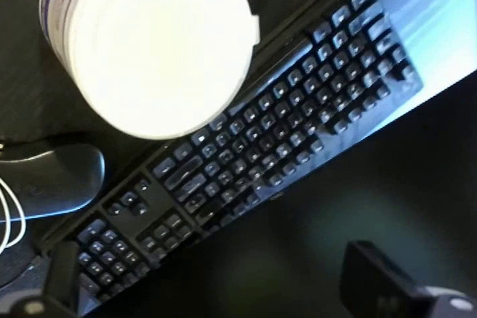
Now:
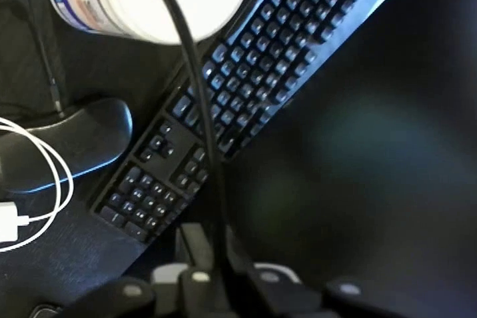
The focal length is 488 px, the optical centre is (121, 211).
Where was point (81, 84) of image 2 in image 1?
[58, 120]
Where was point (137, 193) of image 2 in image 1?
[97, 246]
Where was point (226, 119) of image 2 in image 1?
[211, 190]
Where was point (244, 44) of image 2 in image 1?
[246, 118]
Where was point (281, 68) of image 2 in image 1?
[282, 151]
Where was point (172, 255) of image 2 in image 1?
[120, 316]
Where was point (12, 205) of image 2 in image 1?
out of view
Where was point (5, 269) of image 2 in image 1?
out of view
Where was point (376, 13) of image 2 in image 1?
[399, 121]
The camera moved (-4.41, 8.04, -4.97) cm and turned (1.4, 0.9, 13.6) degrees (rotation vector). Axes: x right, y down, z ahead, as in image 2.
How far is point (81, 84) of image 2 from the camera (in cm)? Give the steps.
Same point in image 1: (58, 120)
Lens distortion: small
With the camera's turn undone = (58, 120) rotated by (-1.4, -0.9, -13.6) degrees = (32, 150)
Shift in y = 150 − 84 = 66 px
Pixels from centre = 150 − 211 = -61 px
Depth = (focal length × move down − pixels from centre × move ahead) ÷ shift = (488 × 8.04 − (-61) × (-4.97)) ÷ 66 = (3923.52 − 303.17) ÷ 66 = 3620.35 ÷ 66 = 54.9 cm
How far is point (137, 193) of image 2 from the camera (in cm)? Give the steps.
Same point in image 1: (97, 246)
Lens distortion: small
With the camera's turn undone = (97, 246) rotated by (-1.4, -0.9, -13.6) degrees = (100, 264)
Shift in y = 264 − 193 = 71 px
Pixels from centre = 264 − 211 = 53 px
Depth = (focal length × move down − pixels from centre × move ahead) ÷ shift = (488 × 8.04 − 53 × (-4.97)) ÷ 71 = (3923.52 − (-263.41)) ÷ 71 = 4186.93 ÷ 71 = 59.0 cm
